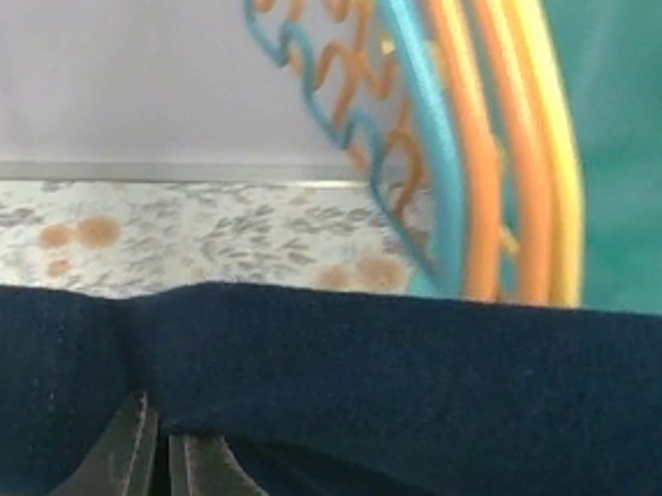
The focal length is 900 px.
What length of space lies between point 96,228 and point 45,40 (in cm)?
17.5

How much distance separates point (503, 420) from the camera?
14.0cm

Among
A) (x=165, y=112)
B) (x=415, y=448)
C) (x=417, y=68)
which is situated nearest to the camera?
(x=415, y=448)

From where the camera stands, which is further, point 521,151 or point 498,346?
point 521,151

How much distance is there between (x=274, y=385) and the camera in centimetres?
13.8

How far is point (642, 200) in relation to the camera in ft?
2.00

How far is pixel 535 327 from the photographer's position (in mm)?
142

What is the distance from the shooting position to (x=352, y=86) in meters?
0.35

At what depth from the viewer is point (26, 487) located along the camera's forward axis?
0.467 ft

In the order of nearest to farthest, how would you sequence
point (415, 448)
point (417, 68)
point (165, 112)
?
point (415, 448) → point (417, 68) → point (165, 112)

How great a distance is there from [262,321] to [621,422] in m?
0.06

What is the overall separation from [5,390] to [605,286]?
0.63 meters

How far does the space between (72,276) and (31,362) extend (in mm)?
672

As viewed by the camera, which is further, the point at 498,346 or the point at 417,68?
the point at 417,68

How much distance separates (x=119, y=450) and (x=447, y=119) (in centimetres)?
20.5

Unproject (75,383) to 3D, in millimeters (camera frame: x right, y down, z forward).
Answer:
(-42, 22, 143)

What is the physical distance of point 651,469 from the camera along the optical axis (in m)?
0.14

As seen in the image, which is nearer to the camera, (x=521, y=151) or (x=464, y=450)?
(x=464, y=450)

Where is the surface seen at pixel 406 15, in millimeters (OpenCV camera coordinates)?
(22, -72, 294)

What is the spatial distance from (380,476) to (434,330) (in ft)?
0.08

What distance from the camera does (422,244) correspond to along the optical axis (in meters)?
0.34

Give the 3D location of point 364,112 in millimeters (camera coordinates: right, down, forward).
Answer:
(12, -52, 358)

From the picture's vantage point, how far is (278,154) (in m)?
0.91
